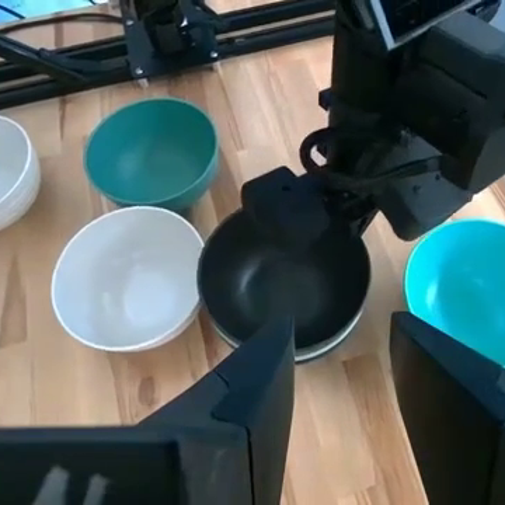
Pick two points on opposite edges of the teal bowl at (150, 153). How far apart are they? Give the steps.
Physical span ≈ 14.8 cm
Opposite edges: (84, 155), (216, 155)
Span in pixels = 216 - 84 = 132 px
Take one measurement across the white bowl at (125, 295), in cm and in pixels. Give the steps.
Physical span ≈ 14.7 cm
Opposite edges: (121, 351), (131, 207)
Span in pixels = √((131 - 121)² + (351 - 207)²) = 144 px
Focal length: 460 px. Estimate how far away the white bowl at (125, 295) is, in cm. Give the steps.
Depth = focal length × physical span / span in pixels = 460 × 14.7 / 144 = 47.0 cm
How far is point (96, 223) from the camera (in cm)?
46.4
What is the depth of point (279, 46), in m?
0.69
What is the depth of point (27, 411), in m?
0.46
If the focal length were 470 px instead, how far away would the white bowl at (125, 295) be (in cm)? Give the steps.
Depth = focal length × physical span / span in pixels = 470 × 14.7 / 144 = 48.0 cm
